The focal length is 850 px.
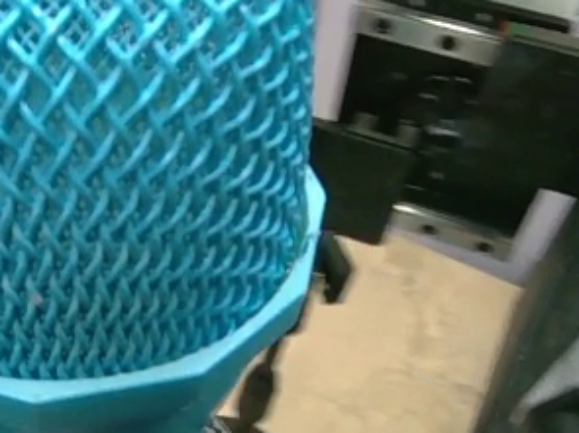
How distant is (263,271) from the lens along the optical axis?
73 mm

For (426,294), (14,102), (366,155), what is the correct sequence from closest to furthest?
(14,102), (366,155), (426,294)

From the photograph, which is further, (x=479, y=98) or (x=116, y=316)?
(x=479, y=98)

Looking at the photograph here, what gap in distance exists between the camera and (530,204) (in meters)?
0.306

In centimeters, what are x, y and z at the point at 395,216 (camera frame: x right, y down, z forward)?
(3.7, 0.1, 32.4)

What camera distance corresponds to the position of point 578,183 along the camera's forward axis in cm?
28.6

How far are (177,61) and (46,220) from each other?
0.015m

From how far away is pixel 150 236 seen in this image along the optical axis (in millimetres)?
64

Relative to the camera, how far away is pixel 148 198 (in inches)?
2.44

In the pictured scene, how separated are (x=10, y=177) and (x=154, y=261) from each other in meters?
0.014

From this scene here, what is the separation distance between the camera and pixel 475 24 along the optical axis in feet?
0.885

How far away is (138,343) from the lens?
68 millimetres

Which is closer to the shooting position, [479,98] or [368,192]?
[479,98]

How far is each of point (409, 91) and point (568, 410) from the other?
36.7cm

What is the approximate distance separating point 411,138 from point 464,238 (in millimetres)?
48

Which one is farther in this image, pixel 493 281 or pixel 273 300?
pixel 493 281

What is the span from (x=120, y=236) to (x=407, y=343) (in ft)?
2.432

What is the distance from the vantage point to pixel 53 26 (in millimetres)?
56

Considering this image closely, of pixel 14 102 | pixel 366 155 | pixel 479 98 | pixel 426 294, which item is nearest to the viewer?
pixel 14 102

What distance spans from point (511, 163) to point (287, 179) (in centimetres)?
22.6

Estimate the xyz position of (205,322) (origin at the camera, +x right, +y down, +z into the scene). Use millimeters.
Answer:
(-7, 9, 70)

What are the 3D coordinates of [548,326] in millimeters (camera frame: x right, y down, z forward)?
(75, 33, 270)

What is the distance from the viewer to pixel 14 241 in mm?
61
